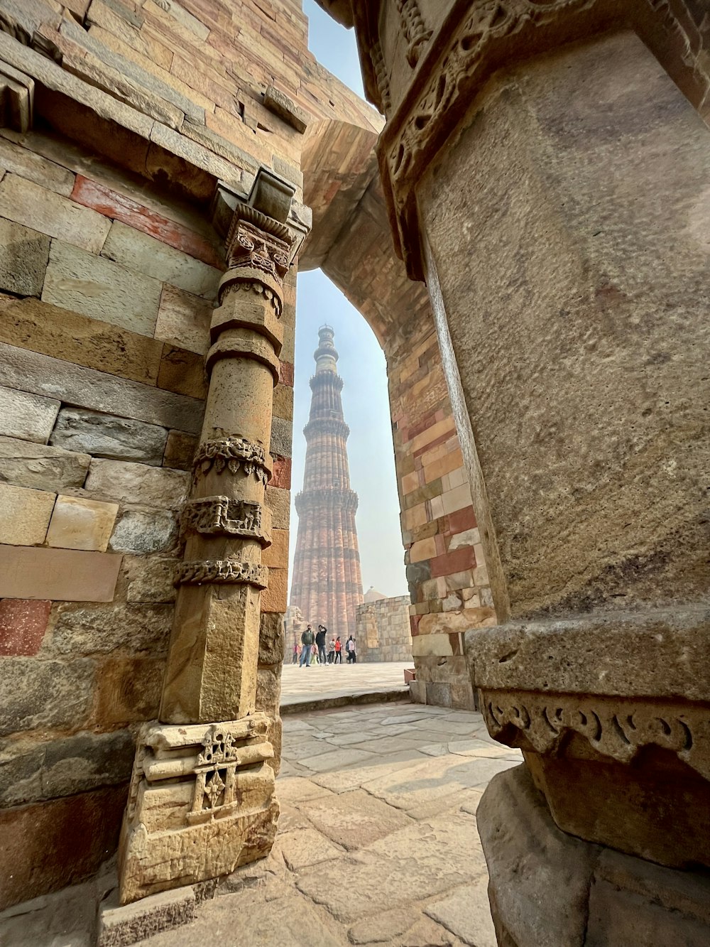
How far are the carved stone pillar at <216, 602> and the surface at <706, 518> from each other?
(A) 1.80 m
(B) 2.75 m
A
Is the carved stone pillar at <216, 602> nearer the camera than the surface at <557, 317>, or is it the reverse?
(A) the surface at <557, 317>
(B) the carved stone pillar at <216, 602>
A
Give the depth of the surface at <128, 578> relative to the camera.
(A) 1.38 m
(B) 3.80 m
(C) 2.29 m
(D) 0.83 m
C
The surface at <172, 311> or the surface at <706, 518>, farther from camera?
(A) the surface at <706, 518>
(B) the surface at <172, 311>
B
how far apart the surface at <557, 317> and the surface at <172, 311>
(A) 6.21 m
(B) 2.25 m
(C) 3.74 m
B
